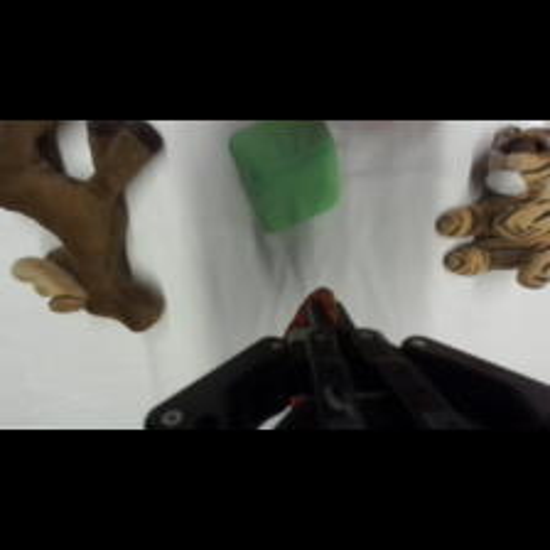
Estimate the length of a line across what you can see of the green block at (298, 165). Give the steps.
Physical size ~ 7.7 cm
Opposite edges: (249, 186), (334, 150)
Apparent size = sqrt((334 - 249)**2 + (186 - 150)**2) = 92 px
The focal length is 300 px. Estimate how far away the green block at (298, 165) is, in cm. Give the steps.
Depth = focal length * physical size / apparent size = 300 * 7.7 / 92 = 25.1 cm
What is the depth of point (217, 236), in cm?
29.9
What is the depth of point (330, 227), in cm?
30.2
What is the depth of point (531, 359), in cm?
35.8
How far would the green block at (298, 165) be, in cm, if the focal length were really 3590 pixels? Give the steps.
Depth = focal length * physical size / apparent size = 3590 * 7.7 / 92 = 300.5 cm
